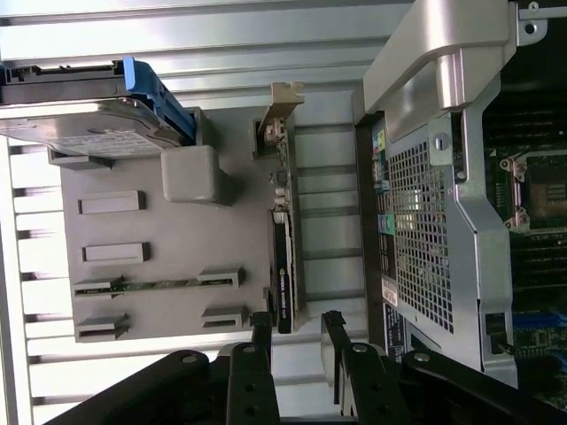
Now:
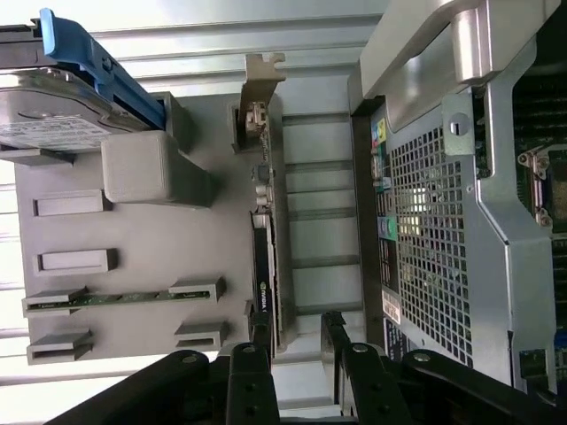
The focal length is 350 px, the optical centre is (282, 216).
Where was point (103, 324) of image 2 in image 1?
[137, 308]
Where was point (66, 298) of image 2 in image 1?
[108, 285]
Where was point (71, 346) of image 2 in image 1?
[112, 327]
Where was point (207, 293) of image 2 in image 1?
[230, 280]
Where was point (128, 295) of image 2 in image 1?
[161, 282]
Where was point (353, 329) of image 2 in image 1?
[355, 315]
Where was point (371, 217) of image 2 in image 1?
[372, 215]
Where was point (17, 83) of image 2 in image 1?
[96, 109]
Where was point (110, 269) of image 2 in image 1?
[145, 260]
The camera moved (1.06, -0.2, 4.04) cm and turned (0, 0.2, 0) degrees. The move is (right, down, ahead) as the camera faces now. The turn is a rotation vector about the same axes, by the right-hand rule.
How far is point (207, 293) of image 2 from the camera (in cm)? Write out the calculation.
In image 1: (230, 280)
Lens distortion: small
With the camera's turn undone = (230, 280) rotated by (0, -0.2, 0) degrees = (229, 280)
Shift in x = 229 − 207 = 22 px
Pixels from centre = 229 − 282 = -53 px
Depth = (focal length × move right − pixels from centre × move ahead) / shift = (350 × 1.06 − (-53) × 4.04) / 22 = (371 − (-214.12)) / 22 = 585.12 / 22 = 26.6 cm
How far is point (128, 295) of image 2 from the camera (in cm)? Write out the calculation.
In image 1: (161, 282)
Lens distortion: small
With the camera's turn undone = (161, 282) rotated by (0, -0.2, 0) degrees = (160, 282)
Shift in x = 160 − 128 = 32 px
Pixels from centre = 160 − 282 = -122 px
Depth = (focal length × move right − pixels from centre × move ahead) / shift = (350 × 1.06 − (-122) × 4.04) / 32 = (371 − (-492.88)) / 32 = 863.88 / 32 = 27.0 cm
